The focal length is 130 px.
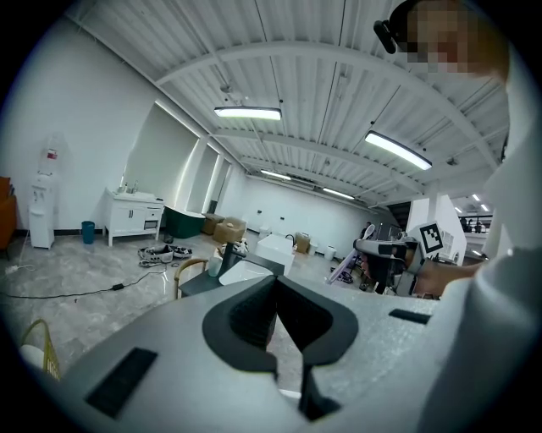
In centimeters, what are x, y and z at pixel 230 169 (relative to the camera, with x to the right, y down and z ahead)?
(-159.5, -174.1, 462.5)

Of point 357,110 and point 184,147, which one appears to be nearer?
point 357,110

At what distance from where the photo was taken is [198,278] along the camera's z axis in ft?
2.003

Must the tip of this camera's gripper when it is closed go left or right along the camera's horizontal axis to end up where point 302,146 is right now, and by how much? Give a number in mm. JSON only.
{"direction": "right", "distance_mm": 621}

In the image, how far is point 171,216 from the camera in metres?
2.331

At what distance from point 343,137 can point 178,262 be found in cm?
350.5

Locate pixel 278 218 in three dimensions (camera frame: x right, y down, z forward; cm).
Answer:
(23.5, 15.4, 516.3)

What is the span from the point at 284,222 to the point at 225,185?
106.83 inches

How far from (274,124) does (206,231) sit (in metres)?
3.175

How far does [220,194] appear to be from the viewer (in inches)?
183.78

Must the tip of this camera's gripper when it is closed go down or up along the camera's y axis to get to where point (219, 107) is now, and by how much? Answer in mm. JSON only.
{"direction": "up", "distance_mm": 1809}

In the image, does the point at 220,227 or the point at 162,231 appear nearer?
the point at 162,231

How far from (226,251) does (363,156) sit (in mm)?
2963

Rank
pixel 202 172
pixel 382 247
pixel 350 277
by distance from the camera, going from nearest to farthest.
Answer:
pixel 382 247 < pixel 350 277 < pixel 202 172

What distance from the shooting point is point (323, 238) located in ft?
16.143

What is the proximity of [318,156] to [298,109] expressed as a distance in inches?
57.54

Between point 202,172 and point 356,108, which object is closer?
point 356,108

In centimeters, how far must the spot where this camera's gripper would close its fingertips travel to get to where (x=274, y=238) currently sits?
311.6

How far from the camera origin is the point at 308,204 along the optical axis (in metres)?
4.965

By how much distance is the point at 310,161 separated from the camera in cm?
334.9

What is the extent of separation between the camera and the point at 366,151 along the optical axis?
2017 millimetres

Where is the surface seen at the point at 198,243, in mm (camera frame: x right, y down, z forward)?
(-1672, 664, 2631)

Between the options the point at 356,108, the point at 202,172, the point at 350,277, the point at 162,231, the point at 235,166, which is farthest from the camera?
the point at 235,166

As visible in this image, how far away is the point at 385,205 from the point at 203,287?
5389 millimetres

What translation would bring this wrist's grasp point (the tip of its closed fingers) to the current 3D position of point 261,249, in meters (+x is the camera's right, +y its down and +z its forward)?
(-0.213, 0.595, 2.192)

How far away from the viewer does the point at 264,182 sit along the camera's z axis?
5.250 metres

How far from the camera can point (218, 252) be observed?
1831 millimetres
